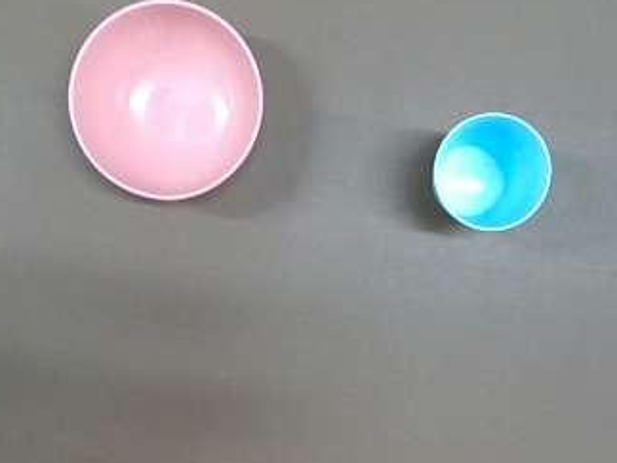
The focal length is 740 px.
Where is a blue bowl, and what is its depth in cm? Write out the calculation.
Pixel: (492, 172)
Endpoints: (492, 113), (492, 229)
Size in pixels = 229 - 113 = 116 px
True size ≈ 8.0 cm
Depth = focal length · true size / size in pixels = 740 · 8.0 / 116 = 51.0 cm
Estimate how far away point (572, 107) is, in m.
0.552
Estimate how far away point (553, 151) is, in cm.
55.6
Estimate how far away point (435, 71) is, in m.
0.550
